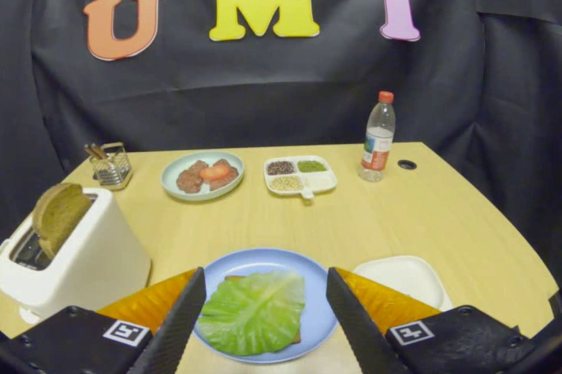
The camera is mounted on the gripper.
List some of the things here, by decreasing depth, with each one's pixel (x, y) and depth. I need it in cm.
cooked meat: [189, 181]; 57.5 cm
white divided tray: [310, 183]; 56.1 cm
metal wire basket: [113, 172]; 52.8 cm
plastic bottle: [381, 124]; 50.9 cm
blue plate: [318, 322]; 25.3 cm
green lettuce leaf: [255, 313]; 25.2 cm

